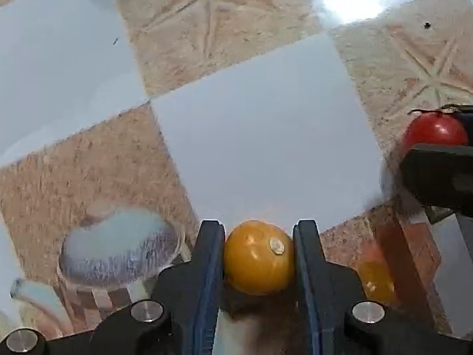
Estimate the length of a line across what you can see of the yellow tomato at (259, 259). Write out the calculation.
Actual size: about 2.2 cm
Edge pixels: (259, 220), (259, 296)
Size in pixels = 296 - 220 = 76 px
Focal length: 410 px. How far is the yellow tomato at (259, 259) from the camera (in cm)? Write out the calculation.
Distance from the camera = focal length * actual size / size in pixels = 410 * 2.2 / 76 = 11.9 cm
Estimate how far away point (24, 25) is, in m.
0.14
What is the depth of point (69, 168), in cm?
12.9
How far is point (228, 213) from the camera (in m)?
0.13
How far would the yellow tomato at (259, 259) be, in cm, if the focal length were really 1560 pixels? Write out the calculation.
Distance from the camera = focal length * actual size / size in pixels = 1560 * 2.2 / 76 = 45.2 cm
